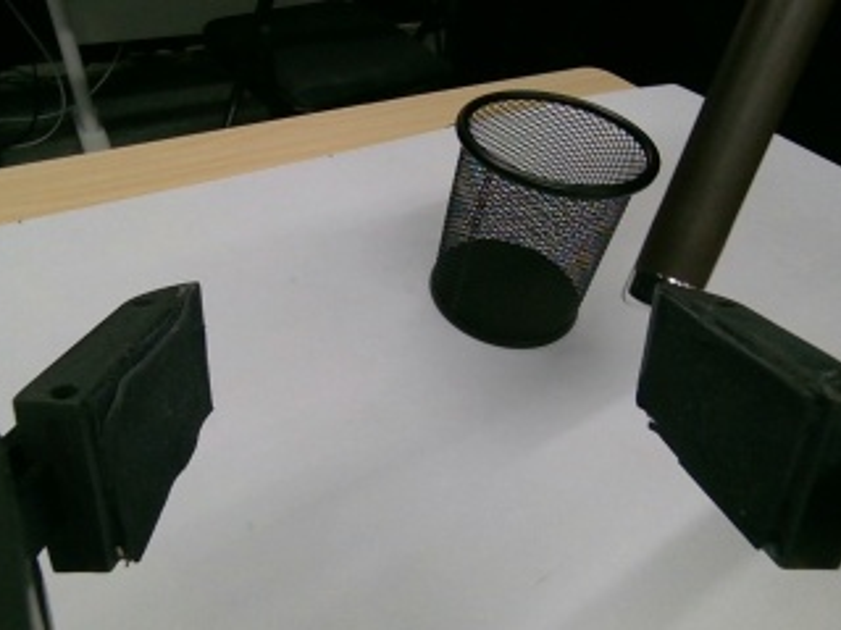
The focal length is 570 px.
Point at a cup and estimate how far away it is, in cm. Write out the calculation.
Position in the image: (558, 161)
Opposite edges: (524, 344), (565, 98)
Apparent span = √((565 − 524)² + (344 − 98)²) = 249 px
True span ≈ 12.5 cm
Distance = focal length × true span / apparent span = 570 × 12.5 / 249 = 28.6 cm
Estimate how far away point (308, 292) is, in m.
0.308
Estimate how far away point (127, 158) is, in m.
0.413
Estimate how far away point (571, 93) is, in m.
0.551
